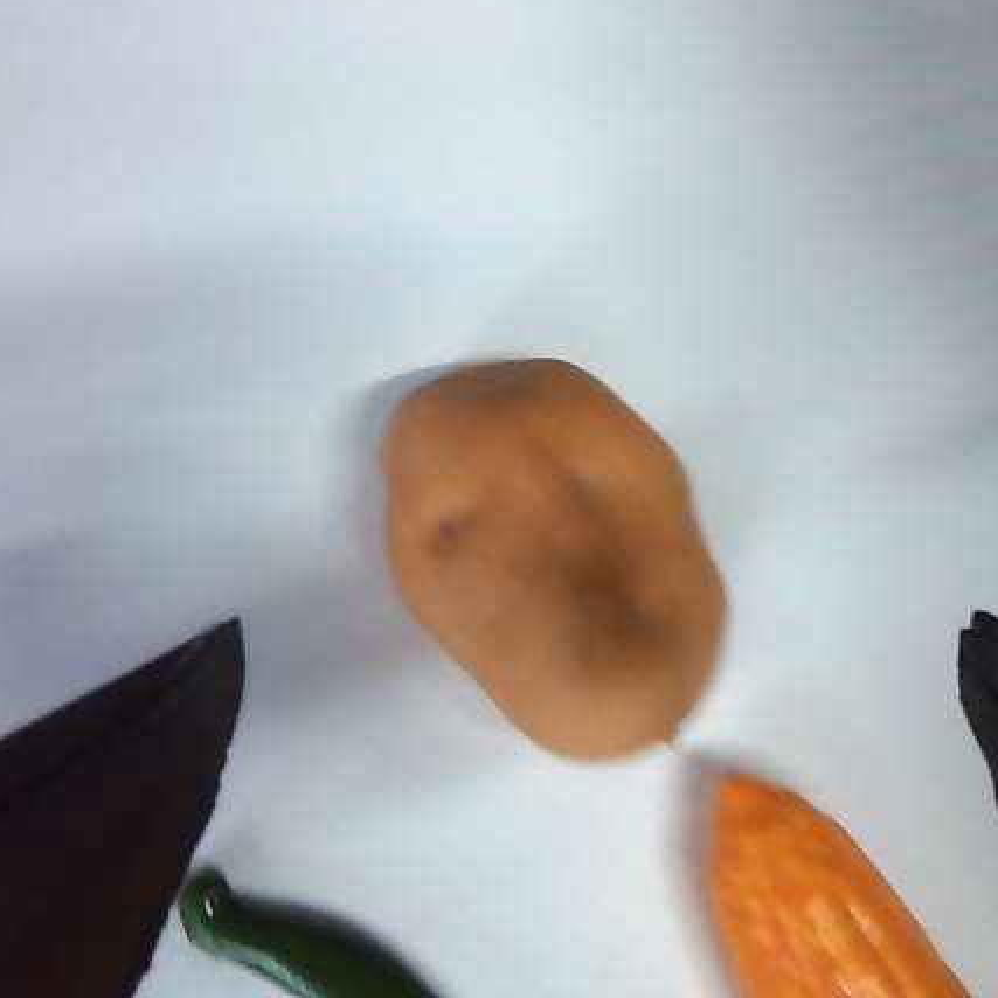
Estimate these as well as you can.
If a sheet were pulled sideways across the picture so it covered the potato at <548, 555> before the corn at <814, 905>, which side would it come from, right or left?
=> left
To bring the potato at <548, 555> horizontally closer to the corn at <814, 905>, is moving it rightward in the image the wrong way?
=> no
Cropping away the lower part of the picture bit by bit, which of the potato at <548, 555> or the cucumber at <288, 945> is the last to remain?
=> the potato
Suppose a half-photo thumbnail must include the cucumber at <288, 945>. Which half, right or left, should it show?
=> left
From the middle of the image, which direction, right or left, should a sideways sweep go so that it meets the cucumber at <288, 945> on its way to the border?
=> left
